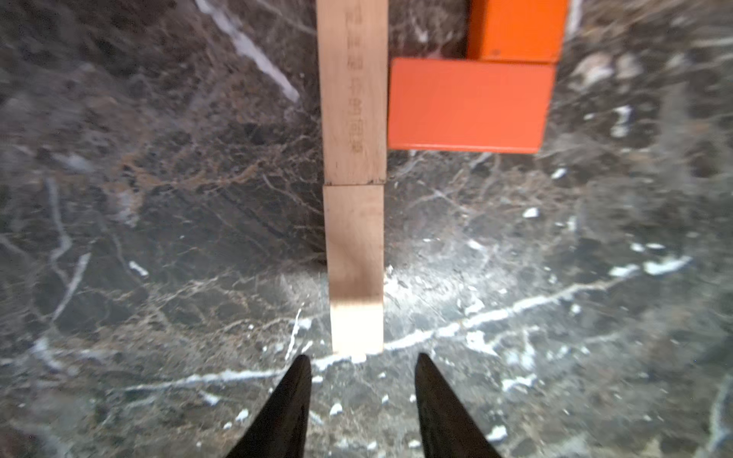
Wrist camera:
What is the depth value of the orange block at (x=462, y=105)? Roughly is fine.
4 in

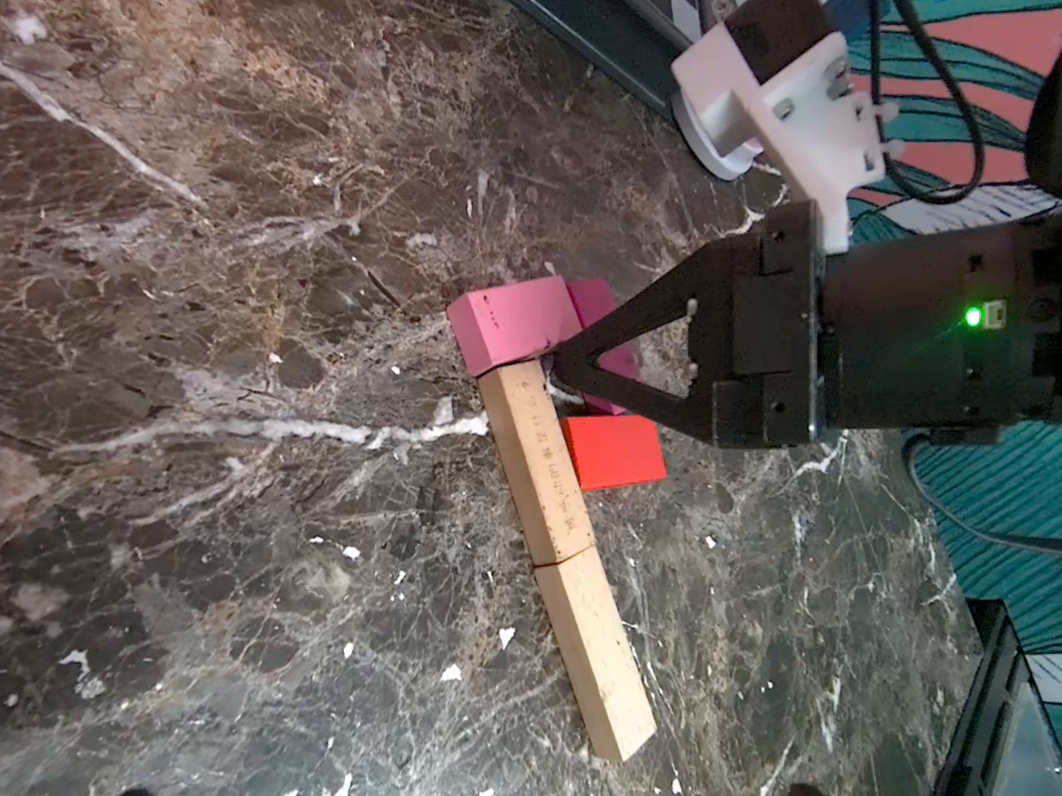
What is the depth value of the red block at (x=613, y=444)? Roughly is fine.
11 in

